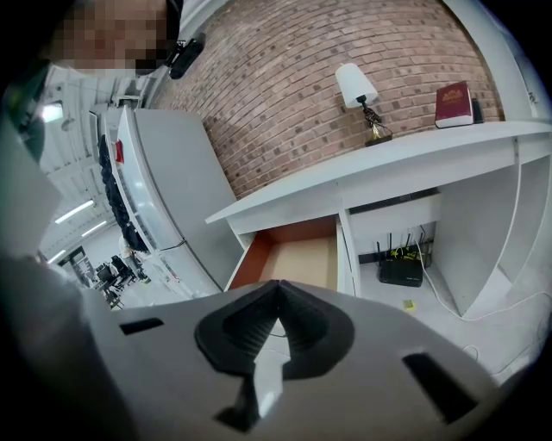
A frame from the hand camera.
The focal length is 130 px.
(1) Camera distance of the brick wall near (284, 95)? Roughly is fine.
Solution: 576 millimetres.
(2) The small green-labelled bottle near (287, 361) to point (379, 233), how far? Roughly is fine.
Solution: There isn't a small green-labelled bottle in this view.
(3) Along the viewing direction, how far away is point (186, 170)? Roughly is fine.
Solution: 634 millimetres.
